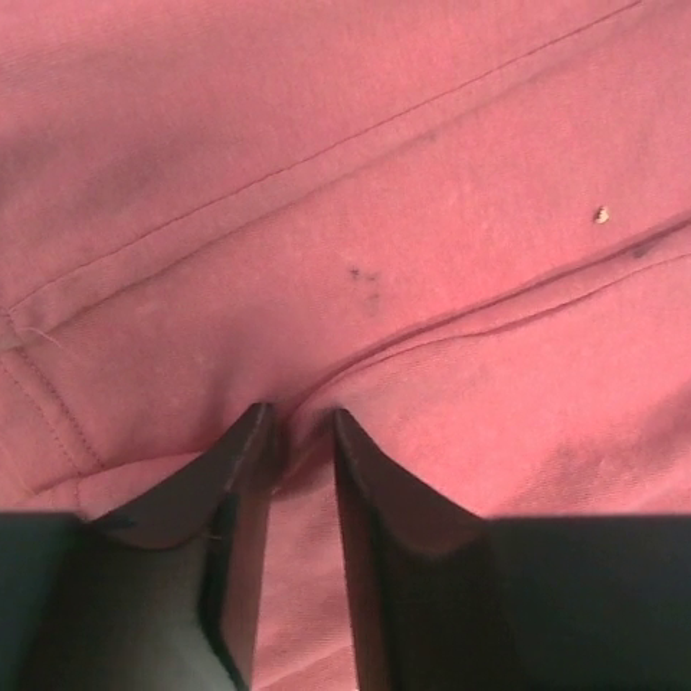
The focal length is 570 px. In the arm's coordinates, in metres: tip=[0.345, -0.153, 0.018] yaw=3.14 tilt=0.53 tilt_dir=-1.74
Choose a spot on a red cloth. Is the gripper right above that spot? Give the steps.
Red cloth: at (150, 216)
Spot straight below the gripper: (298, 416)
Error right in the image ≈ -0.034 m
Error up in the image ≈ 0.053 m
Image right, in the arm's axes = (cos(yaw), sin(yaw)) = (cos(3.14), sin(3.14)) = (-1.000, 0.002)
Image up, in the arm's axes = (-sin(yaw), cos(yaw)) = (-0.002, -1.000)
Move = error right × image right + error up × image up = -0.034 × (-1.000, 0.002) + 0.053 × (-0.002, -1.000) = (0.034, -0.053) m
Target = tip + move = (0.345, -0.153) + (0.034, -0.053) = (0.379, -0.206) m
Distance to move = √(0.034² + (-0.053)²) = 0.063 m
Lined up (within 0.02 m)? 0.063 ≥ 0.02, so no
